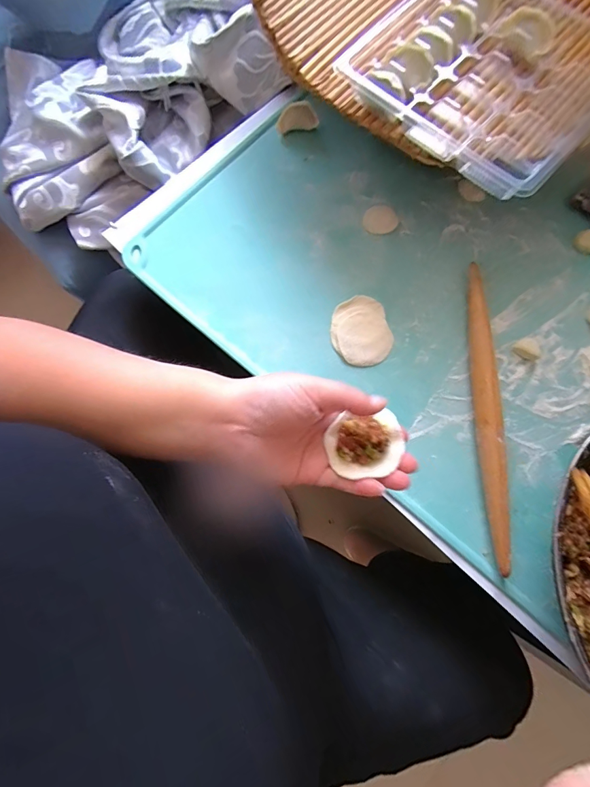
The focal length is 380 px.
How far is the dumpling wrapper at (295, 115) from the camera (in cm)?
48.9
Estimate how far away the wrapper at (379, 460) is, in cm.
27.4
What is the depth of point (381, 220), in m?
0.46
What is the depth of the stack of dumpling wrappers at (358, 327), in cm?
43.0
